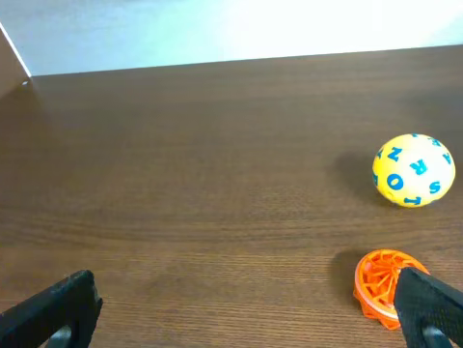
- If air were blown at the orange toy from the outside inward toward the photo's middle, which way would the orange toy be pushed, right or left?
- Left
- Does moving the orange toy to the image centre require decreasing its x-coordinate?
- Yes
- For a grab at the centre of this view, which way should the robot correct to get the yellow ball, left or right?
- Right
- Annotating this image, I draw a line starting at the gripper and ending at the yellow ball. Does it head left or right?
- Right
